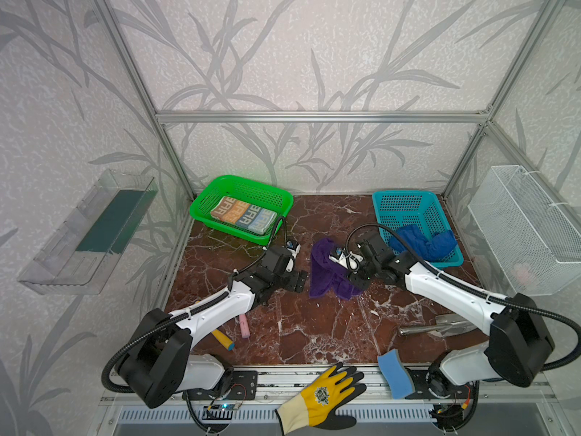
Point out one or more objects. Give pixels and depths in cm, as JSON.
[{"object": "white wire basket", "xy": [540, 242], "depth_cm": 63.4}, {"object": "yellow black work glove", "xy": [317, 406], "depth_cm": 69.9}, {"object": "blue sponge", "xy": [398, 379], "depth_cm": 72.7}]
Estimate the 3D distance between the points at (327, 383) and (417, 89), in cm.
97.7
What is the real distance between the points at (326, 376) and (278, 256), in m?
0.39
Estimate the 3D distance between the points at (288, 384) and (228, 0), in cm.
108.2
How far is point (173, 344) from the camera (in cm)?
42.0
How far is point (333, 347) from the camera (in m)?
0.82
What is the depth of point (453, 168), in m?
1.18
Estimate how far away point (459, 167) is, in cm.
114.5
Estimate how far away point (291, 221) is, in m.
1.15
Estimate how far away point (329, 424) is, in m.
0.69
